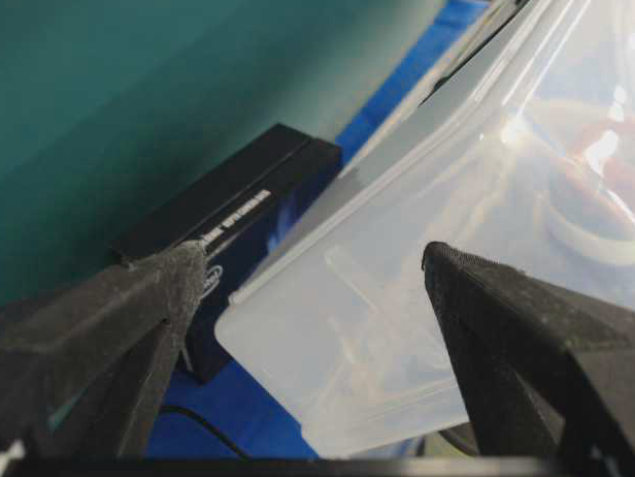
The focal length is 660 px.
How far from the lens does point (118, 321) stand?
0.366 ft

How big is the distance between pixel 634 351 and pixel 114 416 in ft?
0.304

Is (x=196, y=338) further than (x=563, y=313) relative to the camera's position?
Yes

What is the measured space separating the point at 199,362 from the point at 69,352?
0.268 meters

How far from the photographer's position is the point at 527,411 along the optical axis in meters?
0.128

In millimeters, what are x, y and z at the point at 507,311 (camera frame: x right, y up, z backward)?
(32, -12, -112)

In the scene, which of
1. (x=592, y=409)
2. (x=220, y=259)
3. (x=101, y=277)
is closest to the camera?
(x=592, y=409)

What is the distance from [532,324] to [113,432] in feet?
0.259

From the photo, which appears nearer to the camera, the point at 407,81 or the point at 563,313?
the point at 563,313

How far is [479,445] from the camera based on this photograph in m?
0.129

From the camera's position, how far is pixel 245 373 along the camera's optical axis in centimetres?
38.6

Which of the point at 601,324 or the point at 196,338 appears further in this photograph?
the point at 196,338

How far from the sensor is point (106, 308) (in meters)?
0.110

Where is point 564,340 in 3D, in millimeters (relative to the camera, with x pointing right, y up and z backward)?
(36, -15, -97)

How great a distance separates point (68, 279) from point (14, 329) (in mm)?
283

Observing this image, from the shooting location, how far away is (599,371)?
89mm

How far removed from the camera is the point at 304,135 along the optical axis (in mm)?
383

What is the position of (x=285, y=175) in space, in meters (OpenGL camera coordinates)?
(-0.018, 0.035, -0.358)

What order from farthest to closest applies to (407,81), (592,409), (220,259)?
(407,81) → (220,259) → (592,409)

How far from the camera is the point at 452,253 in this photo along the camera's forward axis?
15.3 centimetres

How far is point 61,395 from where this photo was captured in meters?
0.092

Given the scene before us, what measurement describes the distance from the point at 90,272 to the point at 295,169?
133 mm
